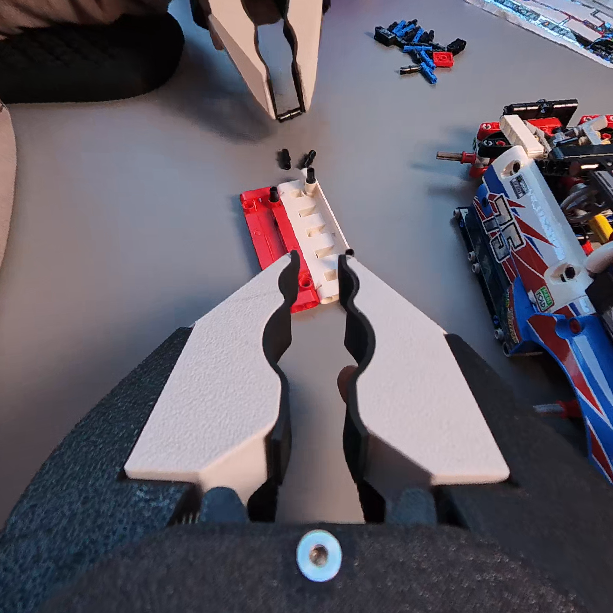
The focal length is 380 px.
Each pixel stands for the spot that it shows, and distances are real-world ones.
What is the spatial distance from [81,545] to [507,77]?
37.9 cm

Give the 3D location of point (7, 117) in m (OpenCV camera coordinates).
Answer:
(-0.213, -0.137, 0.275)

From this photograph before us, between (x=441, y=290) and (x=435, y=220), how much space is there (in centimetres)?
5.1

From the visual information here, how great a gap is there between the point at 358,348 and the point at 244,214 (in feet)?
0.51

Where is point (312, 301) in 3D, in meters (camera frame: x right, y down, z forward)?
(0.004, -0.004, 0.196)

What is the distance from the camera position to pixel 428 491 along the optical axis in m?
0.06

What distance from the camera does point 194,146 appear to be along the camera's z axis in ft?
0.89

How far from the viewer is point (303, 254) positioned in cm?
21.1

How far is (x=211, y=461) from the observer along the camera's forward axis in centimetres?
6.7

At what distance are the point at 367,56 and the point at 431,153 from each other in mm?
132

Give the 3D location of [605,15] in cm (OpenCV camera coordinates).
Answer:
(27.4, -26.7, 32.0)

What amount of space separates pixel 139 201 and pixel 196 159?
0.05 metres

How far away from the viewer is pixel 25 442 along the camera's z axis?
177 mm

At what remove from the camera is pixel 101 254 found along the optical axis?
22.7cm

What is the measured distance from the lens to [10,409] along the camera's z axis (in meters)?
0.18

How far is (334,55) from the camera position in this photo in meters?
0.32

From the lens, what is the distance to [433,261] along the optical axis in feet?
0.69
